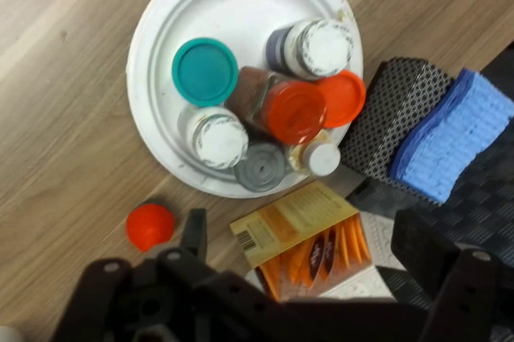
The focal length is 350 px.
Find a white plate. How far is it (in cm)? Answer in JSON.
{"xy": [239, 22], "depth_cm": 30.7}
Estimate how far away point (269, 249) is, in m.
0.32
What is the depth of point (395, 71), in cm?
33.1
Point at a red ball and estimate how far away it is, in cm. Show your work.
Position in the image: (150, 222)
Opposite edges: (127, 235), (172, 215)
Span in the image = √((172 - 127)² + (235 - 215)²) = 49 px
Actual span ≈ 4.4 cm
Depth = focal length × actual span / span in the image = 350 × 4.4 / 49 = 31.4 cm
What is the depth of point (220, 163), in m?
0.26
